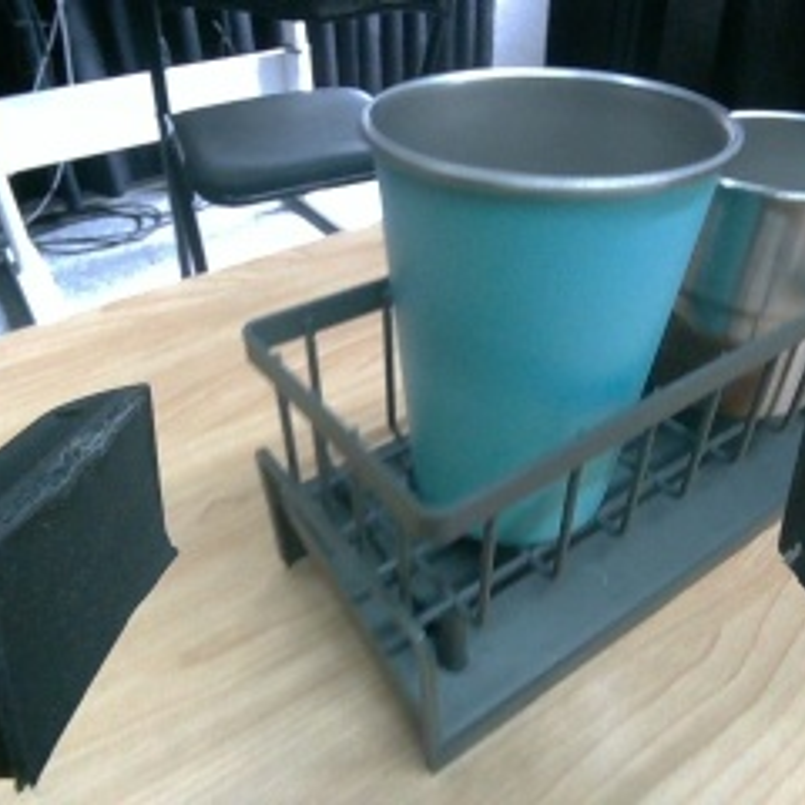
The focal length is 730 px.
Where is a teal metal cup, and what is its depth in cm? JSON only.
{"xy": [501, 333], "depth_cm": 16.0}
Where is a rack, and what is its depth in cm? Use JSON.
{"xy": [481, 612], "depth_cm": 20.1}
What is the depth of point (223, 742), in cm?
21.5
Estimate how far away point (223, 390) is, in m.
0.351
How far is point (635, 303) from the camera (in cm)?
15.8
